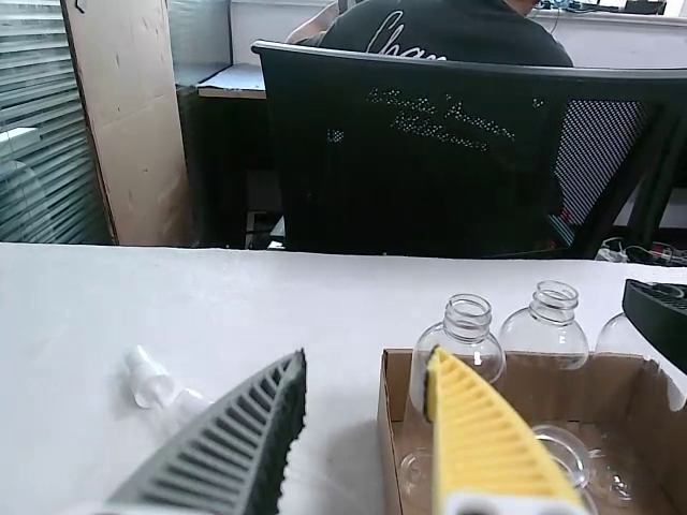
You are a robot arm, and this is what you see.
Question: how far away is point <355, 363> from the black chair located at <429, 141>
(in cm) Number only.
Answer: 36.9

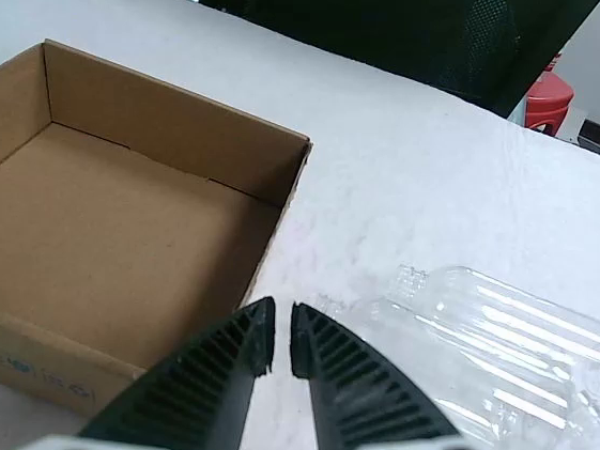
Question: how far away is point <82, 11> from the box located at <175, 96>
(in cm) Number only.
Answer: 22.1

